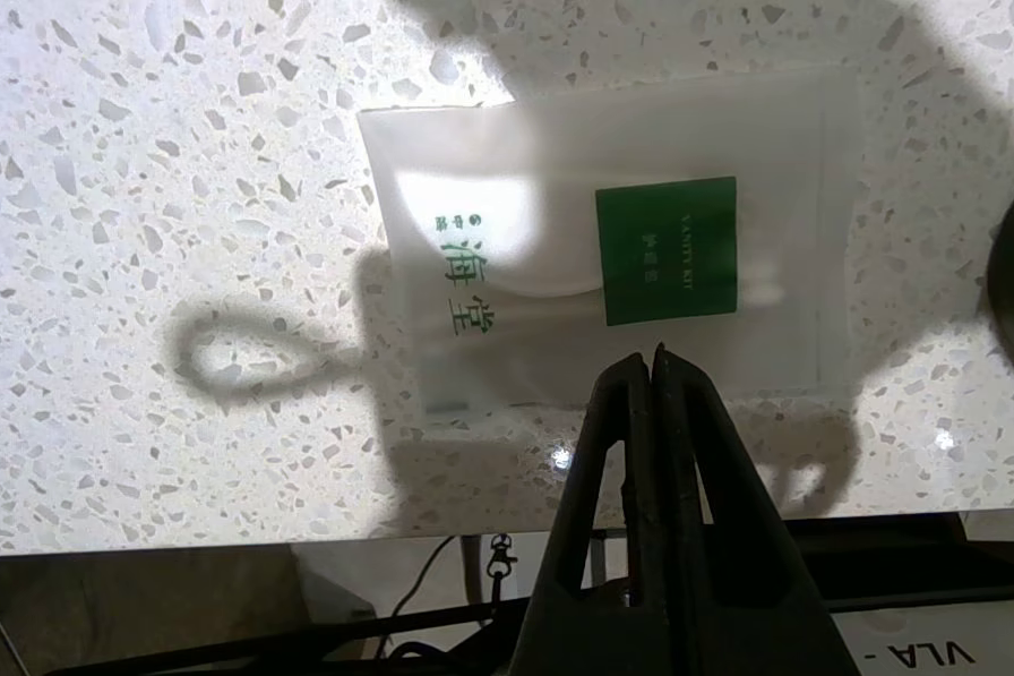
The green label appears at a camera distance of 6.0 inches.
The physical width of the green label comes out to 1.1 inches.
In camera coordinates, the speckled counter has a depth of 6.0 inches.
